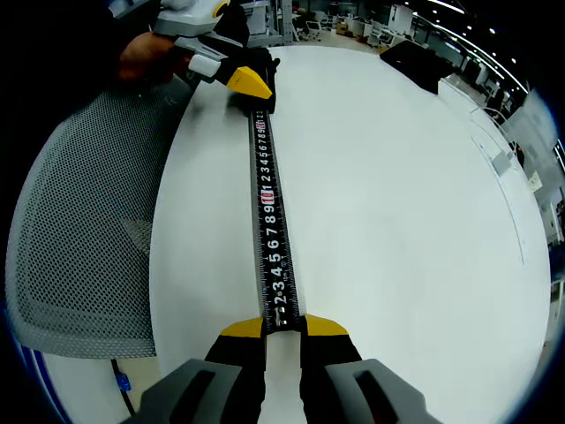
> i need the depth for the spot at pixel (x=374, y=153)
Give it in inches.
6.8 inches or so.
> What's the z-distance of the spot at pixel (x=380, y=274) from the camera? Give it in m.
Roughly 0.131 metres from the viewpoint.
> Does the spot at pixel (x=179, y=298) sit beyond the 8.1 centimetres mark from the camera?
yes
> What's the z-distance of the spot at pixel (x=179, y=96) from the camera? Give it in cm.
Depth: 26.0 centimetres.
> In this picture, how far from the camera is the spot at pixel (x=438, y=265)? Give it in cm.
12.9 centimetres or so.
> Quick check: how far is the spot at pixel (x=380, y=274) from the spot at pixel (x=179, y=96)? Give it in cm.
It's about 42.3 centimetres.
